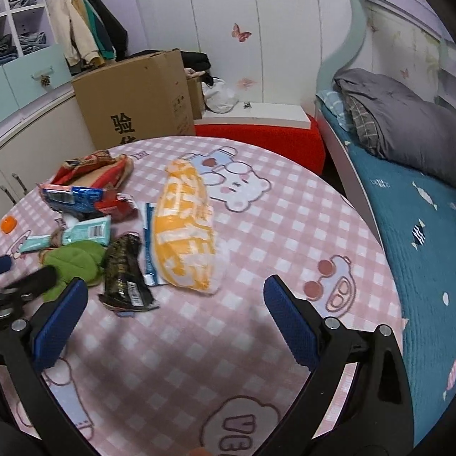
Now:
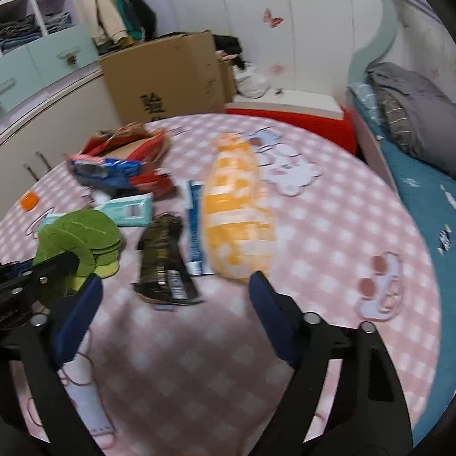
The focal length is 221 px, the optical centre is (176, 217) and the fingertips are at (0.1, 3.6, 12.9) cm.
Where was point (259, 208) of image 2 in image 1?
[201, 226]
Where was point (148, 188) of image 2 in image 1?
[110, 212]
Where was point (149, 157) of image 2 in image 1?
[111, 183]
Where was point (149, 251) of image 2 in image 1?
[111, 266]
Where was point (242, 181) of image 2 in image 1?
[186, 203]
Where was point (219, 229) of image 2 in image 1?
[166, 246]
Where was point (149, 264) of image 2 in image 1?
[112, 277]
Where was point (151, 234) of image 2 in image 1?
[112, 252]
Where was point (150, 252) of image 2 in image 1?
[113, 267]
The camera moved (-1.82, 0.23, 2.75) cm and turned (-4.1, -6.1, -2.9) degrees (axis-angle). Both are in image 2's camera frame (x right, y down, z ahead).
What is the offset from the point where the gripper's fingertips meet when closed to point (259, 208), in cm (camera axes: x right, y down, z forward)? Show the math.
In image 1: (201, 226)
Lens distortion: too large to triangulate
Depth: about 14.0 cm
Right of the camera: about 5.6 cm
Down from the camera: about -0.6 cm
Offset = (right, down, depth) - fingertips = (5.6, -0.6, 14.0) - (0.1, 3.6, 12.9) = (5.5, -4.2, 1.1) cm
Is that point where the fingertips would close? no
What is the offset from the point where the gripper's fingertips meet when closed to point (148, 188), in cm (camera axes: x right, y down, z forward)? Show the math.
In image 1: (110, 212)
Lens distortion: too large to triangulate
Depth: about 20.1 cm
Right of the camera = (x - centre x) * depth / focal length = (148 - 176) * 20.1 / 221 = -2.5 cm
Down from the camera = (y - centre y) * depth / focal length = (188 - 217) * 20.1 / 221 = -2.6 cm
Offset = (right, down, depth) - fingertips = (-2.5, -2.6, 20.1) - (0.1, 3.6, 12.9) = (-2.6, -6.2, 7.2) cm
Is that point where the fingertips would close? no
